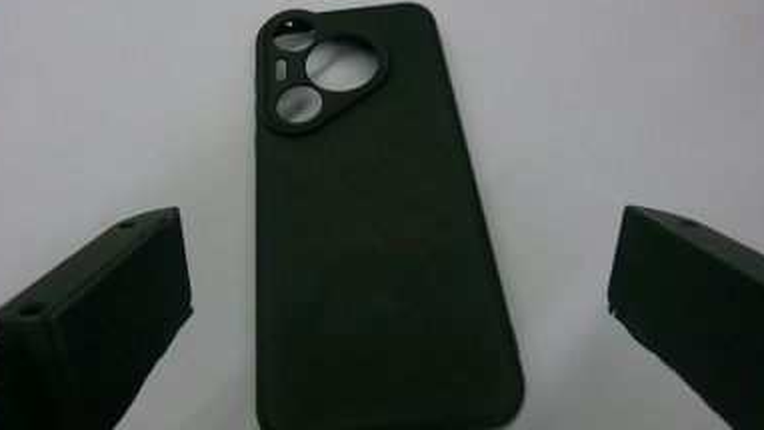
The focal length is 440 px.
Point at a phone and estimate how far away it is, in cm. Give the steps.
Location: (371, 221)
Edges: (256, 216), (482, 216)
Size in pixels = 482 − 256 = 226 px
Physical size ≈ 7.9 cm
Distance from the camera = focal length × physical size / size in pixels = 440 × 7.9 / 226 = 15.4 cm
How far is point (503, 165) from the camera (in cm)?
17.0
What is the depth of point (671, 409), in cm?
13.1
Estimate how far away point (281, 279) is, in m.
0.144
